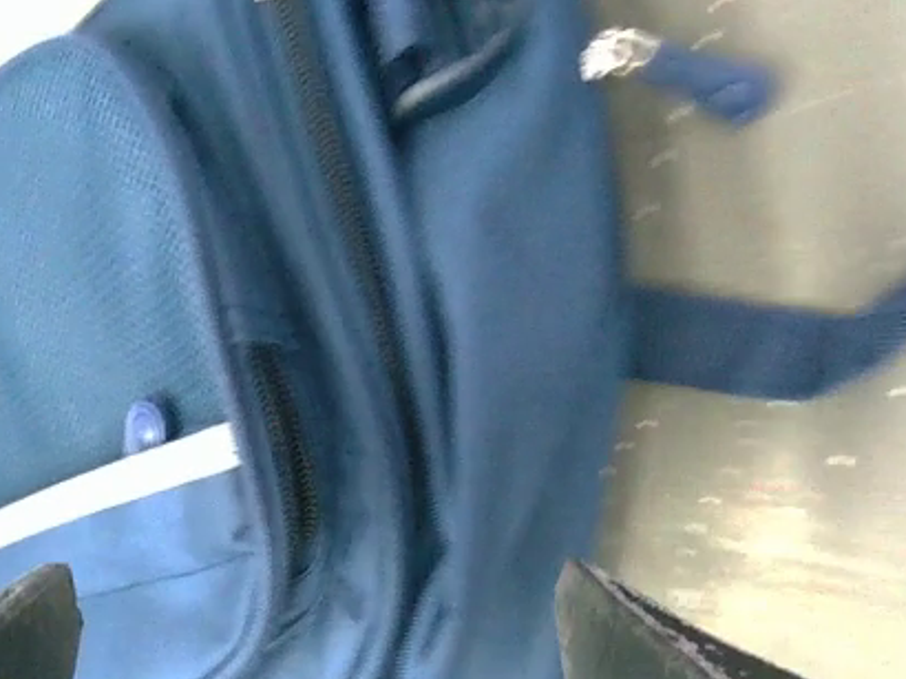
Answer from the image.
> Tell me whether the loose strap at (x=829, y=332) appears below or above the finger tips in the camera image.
above
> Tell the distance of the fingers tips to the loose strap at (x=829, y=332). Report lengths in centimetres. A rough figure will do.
13 centimetres
